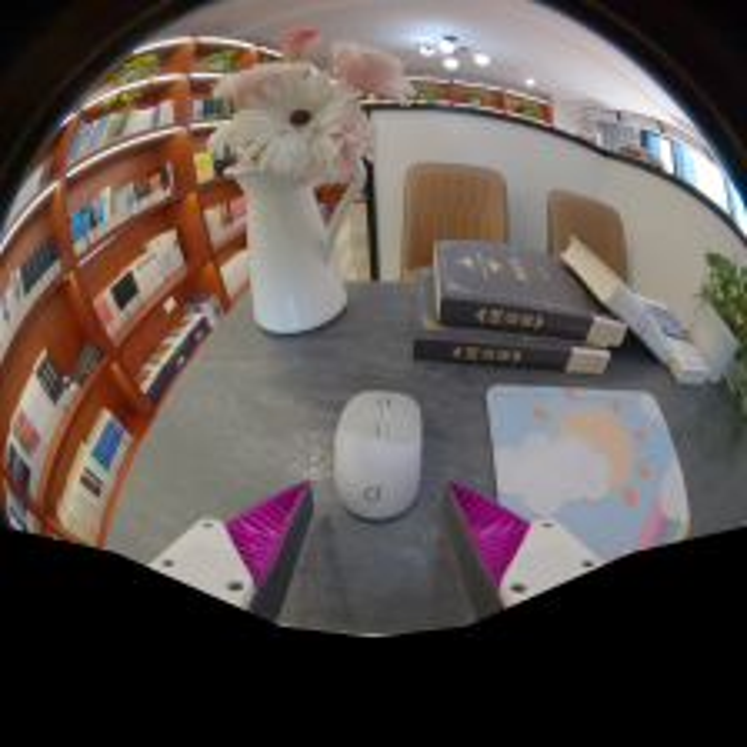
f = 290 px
Prompt: What width must the gripper clear to close on the small pale mouse, in cm? Digits only.
Response: 5.7

